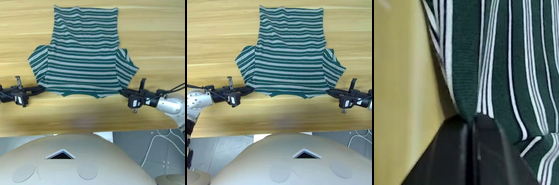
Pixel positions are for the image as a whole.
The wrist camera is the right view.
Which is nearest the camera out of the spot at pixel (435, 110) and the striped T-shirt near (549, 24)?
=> The spot at pixel (435, 110)
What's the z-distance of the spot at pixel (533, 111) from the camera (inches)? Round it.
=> Roughly 6 in
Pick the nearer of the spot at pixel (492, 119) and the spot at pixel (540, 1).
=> The spot at pixel (492, 119)
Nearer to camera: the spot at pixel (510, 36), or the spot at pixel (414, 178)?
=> The spot at pixel (414, 178)
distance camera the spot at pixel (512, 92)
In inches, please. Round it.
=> Roughly 5 in
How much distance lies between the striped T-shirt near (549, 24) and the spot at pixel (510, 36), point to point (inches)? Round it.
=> Roughly 2 in
